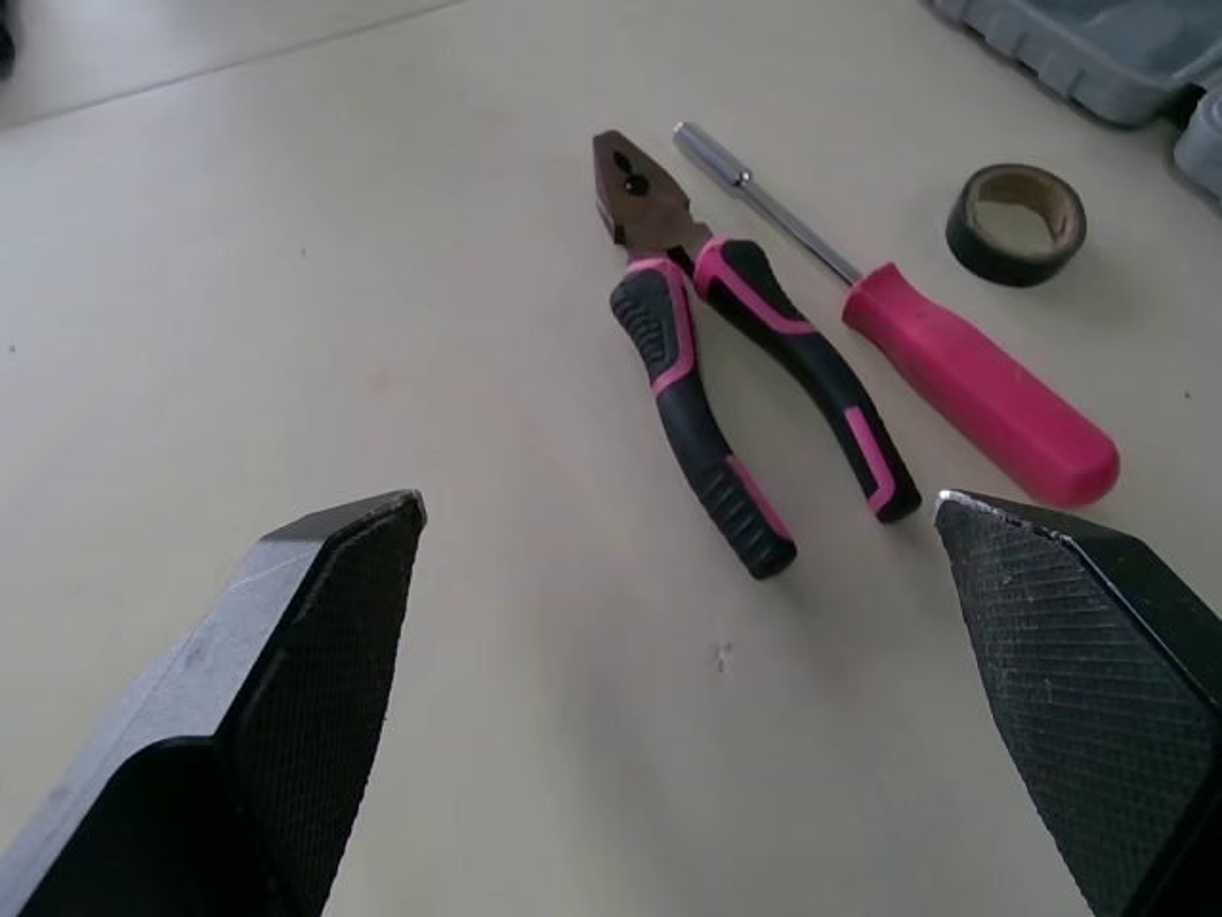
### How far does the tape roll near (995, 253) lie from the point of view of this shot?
The tape roll near (995, 253) has a depth from the camera of 23.5 centimeters.

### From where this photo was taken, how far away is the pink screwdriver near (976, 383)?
Looking through the camera, the pink screwdriver near (976, 383) is about 20.6 centimeters away.

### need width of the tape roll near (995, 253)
From the image, the width of the tape roll near (995, 253) is estimated at 3.9 centimeters.

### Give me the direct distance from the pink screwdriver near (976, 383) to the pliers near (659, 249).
The estimated distance from the pliers near (659, 249) to the pink screwdriver near (976, 383) is 10.0 centimeters.

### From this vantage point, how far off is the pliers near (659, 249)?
The distance between the lens and the pliers near (659, 249) is 23.4 centimeters.

